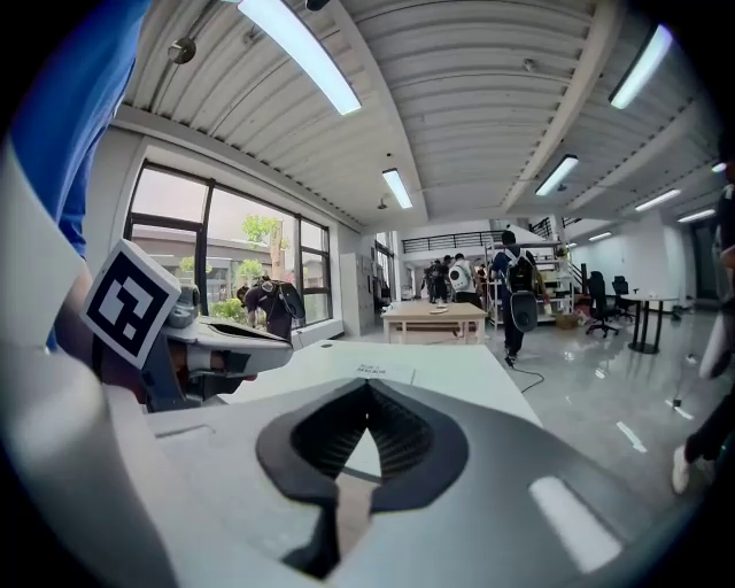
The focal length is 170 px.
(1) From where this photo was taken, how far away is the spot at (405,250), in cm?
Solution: 555.9 cm
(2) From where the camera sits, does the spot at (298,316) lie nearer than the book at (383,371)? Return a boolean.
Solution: false
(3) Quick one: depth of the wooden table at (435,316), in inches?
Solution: 60.6 in
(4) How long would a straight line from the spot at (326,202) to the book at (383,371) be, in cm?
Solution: 367.1 cm
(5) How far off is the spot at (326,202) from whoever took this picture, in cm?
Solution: 332.4 cm
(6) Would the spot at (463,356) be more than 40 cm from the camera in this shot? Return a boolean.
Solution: true
